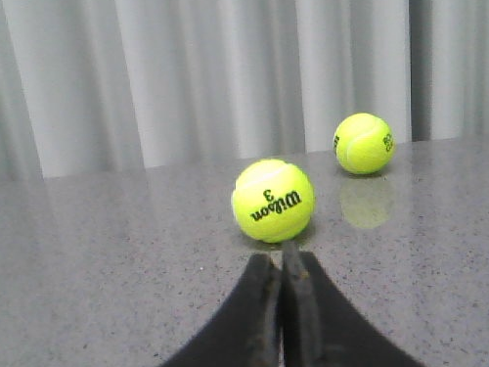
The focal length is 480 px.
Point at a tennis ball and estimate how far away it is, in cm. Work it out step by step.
Position in the image: (273, 199)
Opposite edges: (273, 159), (273, 242)
Size in the image = 242 − 159 = 83 px
Actual size ≈ 6.8 cm
Depth = focal length × actual size ÷ size in the image = 480 × 6.8 ÷ 83 = 39.3 cm
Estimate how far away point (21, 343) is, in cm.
30.1
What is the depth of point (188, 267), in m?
0.375
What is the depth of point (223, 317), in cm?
8.7
